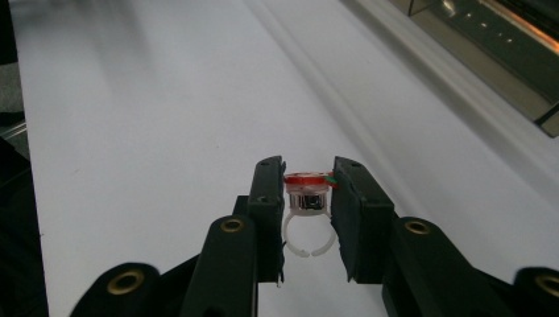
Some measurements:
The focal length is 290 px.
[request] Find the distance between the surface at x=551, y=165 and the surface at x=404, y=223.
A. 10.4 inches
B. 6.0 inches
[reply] B.
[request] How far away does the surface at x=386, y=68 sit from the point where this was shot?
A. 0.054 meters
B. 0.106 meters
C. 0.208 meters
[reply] C.
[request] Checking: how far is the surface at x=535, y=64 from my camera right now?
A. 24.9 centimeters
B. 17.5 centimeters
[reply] B.
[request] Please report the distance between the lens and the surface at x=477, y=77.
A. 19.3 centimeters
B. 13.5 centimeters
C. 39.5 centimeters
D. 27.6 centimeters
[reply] A.
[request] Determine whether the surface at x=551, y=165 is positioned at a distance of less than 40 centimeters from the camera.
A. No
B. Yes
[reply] B.
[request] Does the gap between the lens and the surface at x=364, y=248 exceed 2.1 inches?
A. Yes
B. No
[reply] A.
